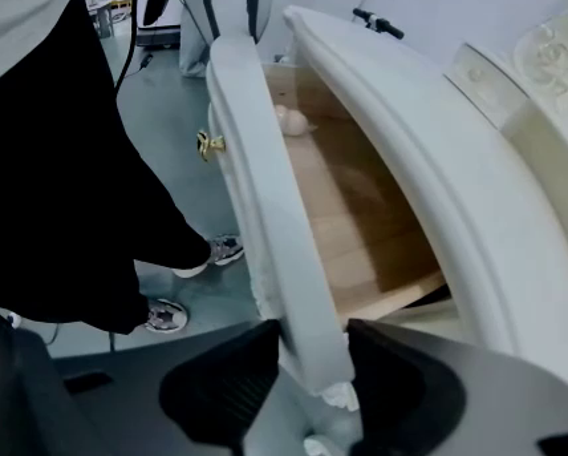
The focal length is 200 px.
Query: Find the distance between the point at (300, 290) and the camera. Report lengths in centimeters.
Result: 9.6 cm.
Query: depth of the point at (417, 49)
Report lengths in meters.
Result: 0.388 m.
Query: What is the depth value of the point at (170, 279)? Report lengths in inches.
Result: 30.0 in.
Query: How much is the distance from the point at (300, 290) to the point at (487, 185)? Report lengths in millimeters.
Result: 150 mm.
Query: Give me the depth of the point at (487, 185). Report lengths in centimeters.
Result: 9.8 cm.
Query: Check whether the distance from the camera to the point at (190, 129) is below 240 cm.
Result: Yes.
